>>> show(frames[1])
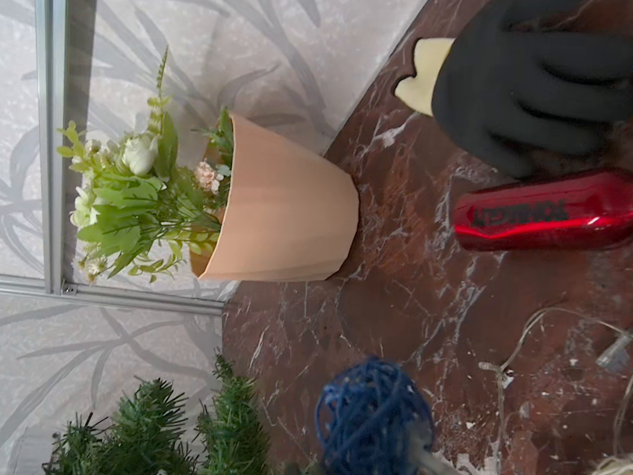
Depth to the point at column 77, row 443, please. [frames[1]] About 27.8 cm
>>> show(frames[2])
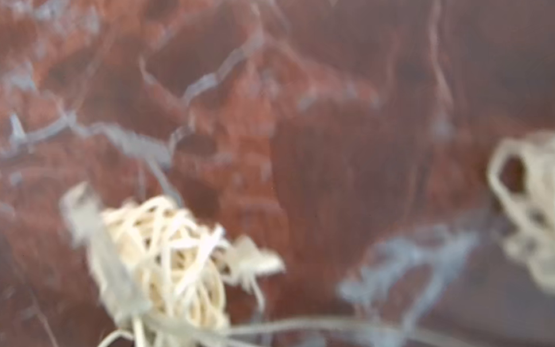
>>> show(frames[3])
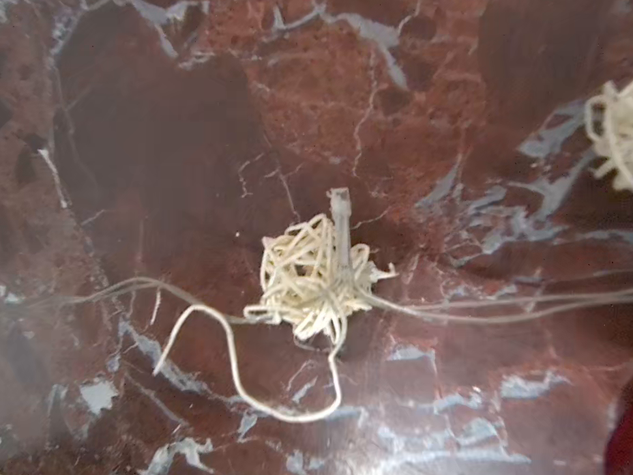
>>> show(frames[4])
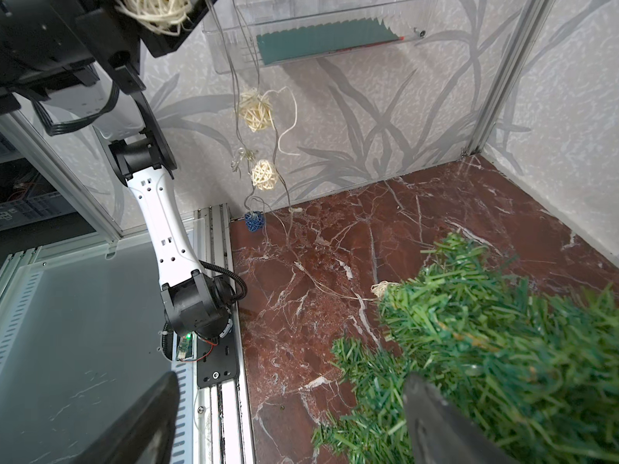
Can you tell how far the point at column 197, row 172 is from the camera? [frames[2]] About 9.2 cm
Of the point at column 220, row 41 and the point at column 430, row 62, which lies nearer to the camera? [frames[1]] The point at column 430, row 62
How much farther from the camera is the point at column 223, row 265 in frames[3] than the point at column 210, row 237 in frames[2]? 7.8 cm
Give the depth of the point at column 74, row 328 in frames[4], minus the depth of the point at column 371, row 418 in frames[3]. 34.5 cm
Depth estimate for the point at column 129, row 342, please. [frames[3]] About 19.6 cm
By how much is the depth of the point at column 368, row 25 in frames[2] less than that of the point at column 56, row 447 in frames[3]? 13.0 cm
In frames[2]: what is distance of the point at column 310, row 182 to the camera About 9.5 cm
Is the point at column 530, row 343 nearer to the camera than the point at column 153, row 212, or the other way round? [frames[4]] The point at column 530, row 343
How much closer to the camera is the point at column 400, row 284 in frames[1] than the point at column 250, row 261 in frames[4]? 15.8 cm
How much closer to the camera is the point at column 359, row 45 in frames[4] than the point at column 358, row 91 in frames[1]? 18.0 cm
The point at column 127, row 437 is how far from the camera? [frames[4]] About 6.1 cm
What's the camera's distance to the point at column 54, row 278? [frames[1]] About 80.1 cm
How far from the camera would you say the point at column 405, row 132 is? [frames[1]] About 46.0 cm
